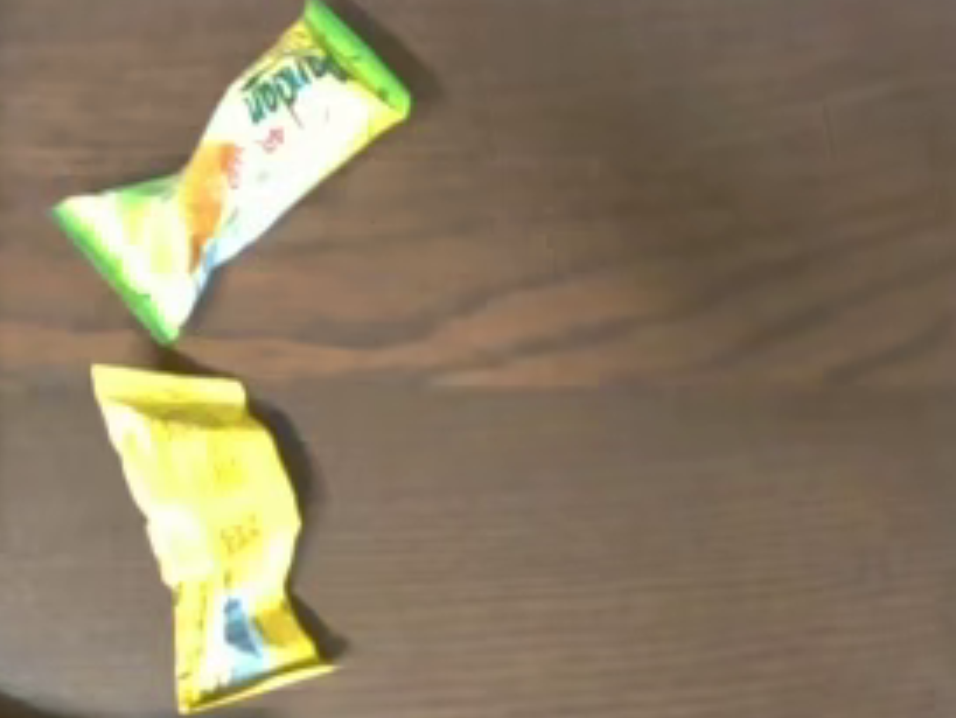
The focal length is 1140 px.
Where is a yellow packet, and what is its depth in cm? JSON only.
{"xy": [208, 478], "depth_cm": 35.3}
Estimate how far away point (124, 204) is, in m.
0.37
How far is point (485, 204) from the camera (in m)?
0.41
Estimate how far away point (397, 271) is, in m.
0.40
